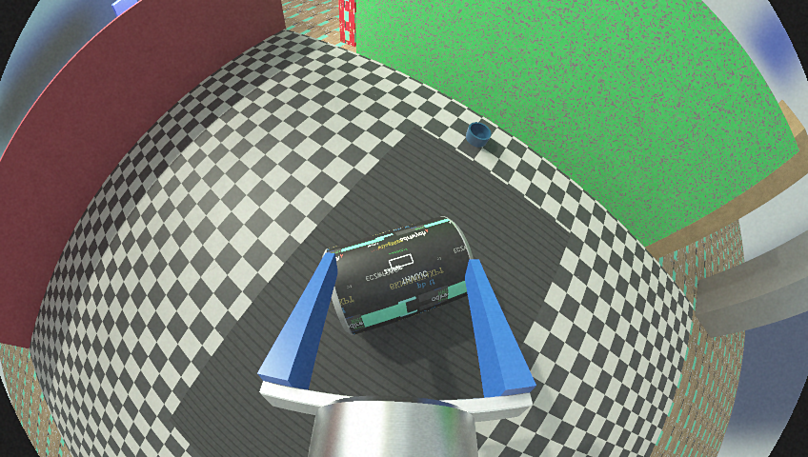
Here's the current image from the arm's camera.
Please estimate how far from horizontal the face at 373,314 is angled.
49°.
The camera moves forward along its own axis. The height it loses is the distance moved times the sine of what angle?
67°.
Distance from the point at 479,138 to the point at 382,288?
23.5 cm.
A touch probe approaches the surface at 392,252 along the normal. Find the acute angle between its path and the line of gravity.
16°.
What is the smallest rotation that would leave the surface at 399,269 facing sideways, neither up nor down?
84°.
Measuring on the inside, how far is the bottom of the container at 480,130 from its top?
1.3 cm.
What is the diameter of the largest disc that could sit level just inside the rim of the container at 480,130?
2.7 cm.
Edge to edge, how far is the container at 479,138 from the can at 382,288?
14.2 cm.
